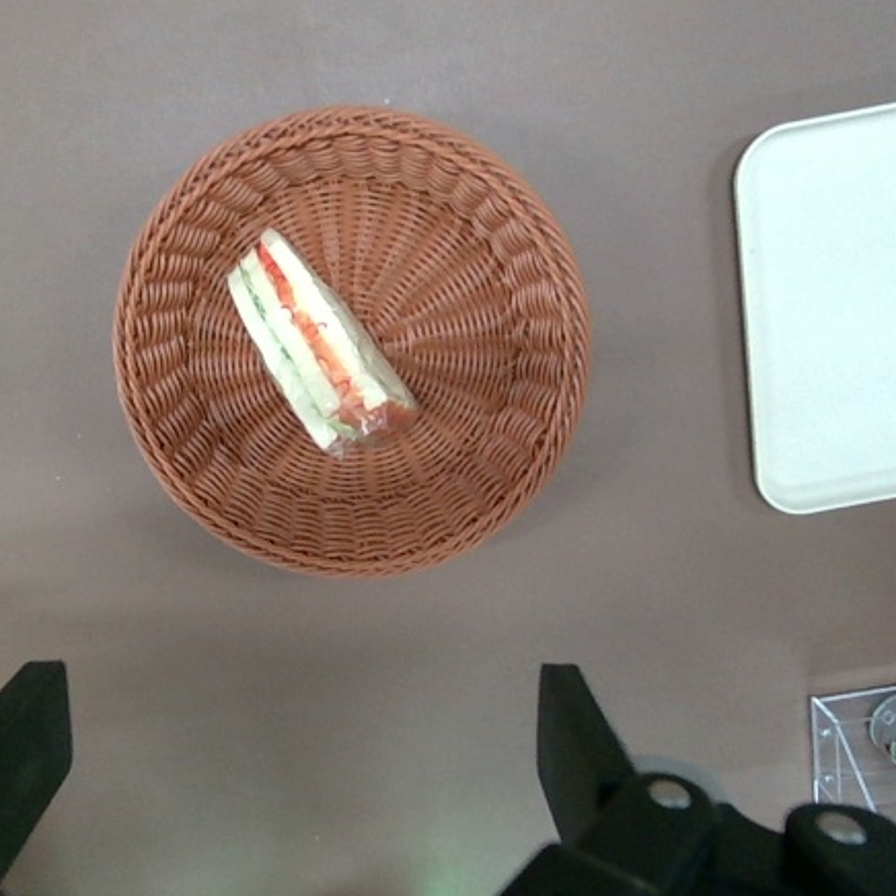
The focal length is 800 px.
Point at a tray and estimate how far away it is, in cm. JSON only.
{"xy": [888, 307], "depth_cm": 53.5}
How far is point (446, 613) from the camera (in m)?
0.594
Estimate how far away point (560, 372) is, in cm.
49.6
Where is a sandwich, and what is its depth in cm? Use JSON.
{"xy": [319, 344], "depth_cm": 44.4}
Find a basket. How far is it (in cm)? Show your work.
Location: (508, 471)
Edge pixels: (114, 342), (588, 342)
Size in the image = 588 - 114 = 474 px
Real size ≈ 29.1 cm
Distance = focal length * real size / size in the image = 800 * 29.1 / 474 = 49.1 cm
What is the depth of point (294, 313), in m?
0.460
